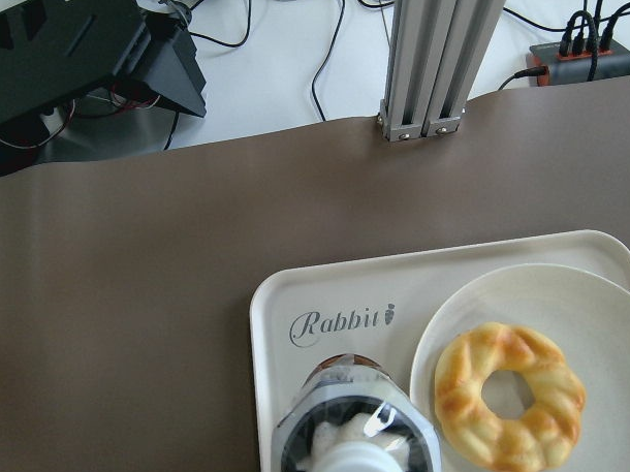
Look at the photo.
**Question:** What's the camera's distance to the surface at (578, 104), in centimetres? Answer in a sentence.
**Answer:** It's 42.1 cm away.

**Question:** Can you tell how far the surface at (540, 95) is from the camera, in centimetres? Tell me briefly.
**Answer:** 42.6 cm from the camera.

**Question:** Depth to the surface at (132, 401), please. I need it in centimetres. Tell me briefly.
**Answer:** Estimated at 38.4 cm.

